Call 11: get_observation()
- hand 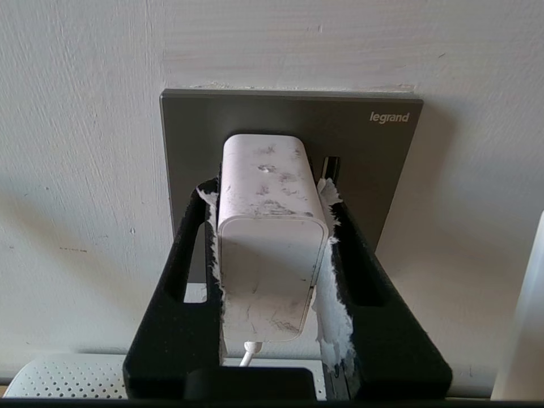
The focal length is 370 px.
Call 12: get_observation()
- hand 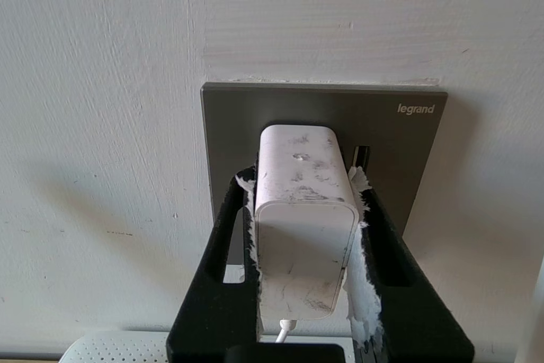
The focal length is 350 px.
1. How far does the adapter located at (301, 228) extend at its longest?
7.1 centimeters.
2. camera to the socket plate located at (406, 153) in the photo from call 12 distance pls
Around 14.4 centimeters.
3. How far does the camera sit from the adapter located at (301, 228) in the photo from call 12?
The adapter located at (301, 228) in the photo from call 12 sits about 10.0 centimeters away.
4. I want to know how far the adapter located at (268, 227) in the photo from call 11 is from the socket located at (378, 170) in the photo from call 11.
Somewhere around 7.0 centimeters.
